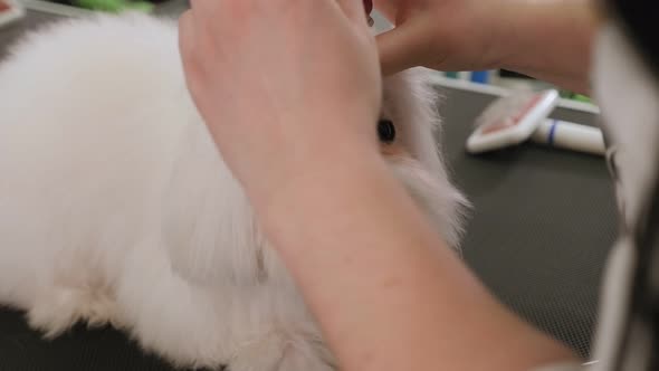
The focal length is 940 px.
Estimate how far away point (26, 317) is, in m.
0.527
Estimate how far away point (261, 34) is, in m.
0.310
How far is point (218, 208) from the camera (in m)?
0.392
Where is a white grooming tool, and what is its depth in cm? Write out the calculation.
Pixel: (531, 125)
Edge pixels: (476, 121), (601, 132)
Apparent size = sqrt((601 - 476)^2 + (132 - 121)^2) = 125 px
Actual size ≈ 9.0 cm
Depth = focal length * actual size / apparent size = 940 * 9.0 / 125 = 67.7 cm
